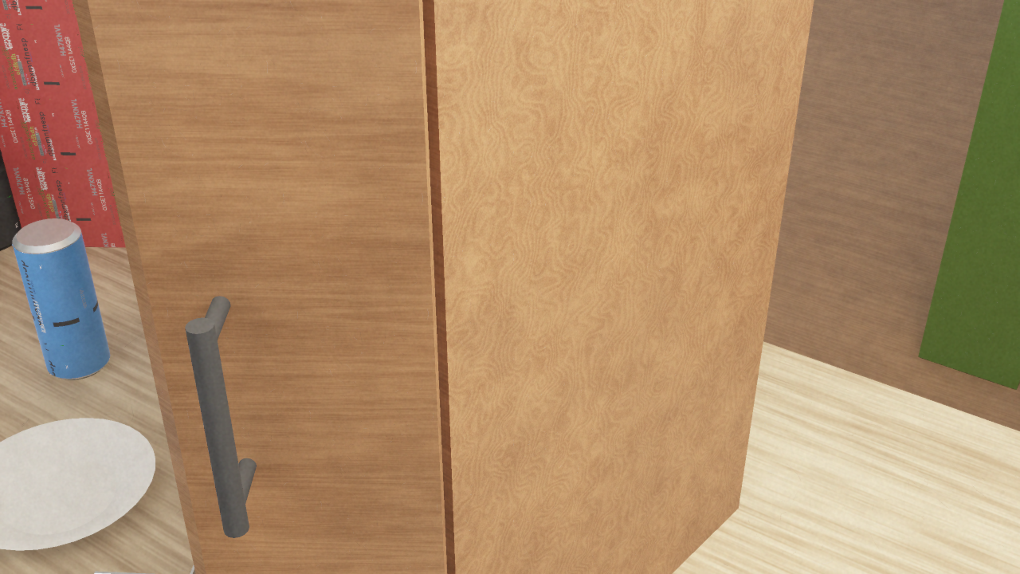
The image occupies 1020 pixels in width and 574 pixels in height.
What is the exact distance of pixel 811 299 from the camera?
263.3cm

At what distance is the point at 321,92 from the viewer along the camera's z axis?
0.41 m

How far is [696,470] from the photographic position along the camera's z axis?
0.75m

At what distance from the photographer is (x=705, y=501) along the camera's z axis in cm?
78.4

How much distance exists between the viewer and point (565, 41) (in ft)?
1.55

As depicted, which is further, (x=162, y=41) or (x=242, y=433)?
(x=242, y=433)

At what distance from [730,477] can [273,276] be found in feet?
1.49

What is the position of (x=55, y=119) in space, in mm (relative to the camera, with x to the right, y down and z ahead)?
(-436, -161, 1082)

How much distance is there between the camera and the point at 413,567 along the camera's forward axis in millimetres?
543

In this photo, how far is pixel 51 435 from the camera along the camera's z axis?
0.89 metres

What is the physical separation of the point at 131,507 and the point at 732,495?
0.43m

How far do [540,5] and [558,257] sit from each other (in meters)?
0.12

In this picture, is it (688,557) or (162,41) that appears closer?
(162,41)

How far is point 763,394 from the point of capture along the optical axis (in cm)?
95.5

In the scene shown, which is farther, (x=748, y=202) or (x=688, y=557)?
(x=688, y=557)

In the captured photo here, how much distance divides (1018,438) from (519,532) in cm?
50.9

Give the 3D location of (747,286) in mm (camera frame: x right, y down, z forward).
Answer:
(148, 0, 704)
